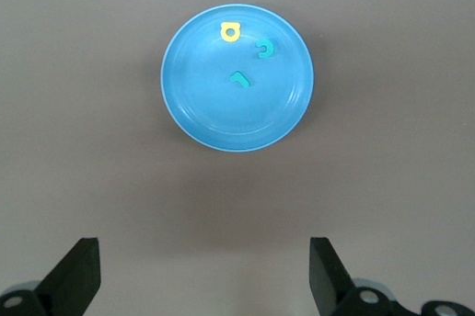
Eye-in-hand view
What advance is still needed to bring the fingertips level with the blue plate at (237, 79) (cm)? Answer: Estimated 31.9 cm.
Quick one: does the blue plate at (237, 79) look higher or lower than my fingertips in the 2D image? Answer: The blue plate at (237, 79) is higher in the 2D image.
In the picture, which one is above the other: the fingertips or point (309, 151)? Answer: In the picture, point (309, 151) is above the fingertips.
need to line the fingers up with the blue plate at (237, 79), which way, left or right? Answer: That's right.
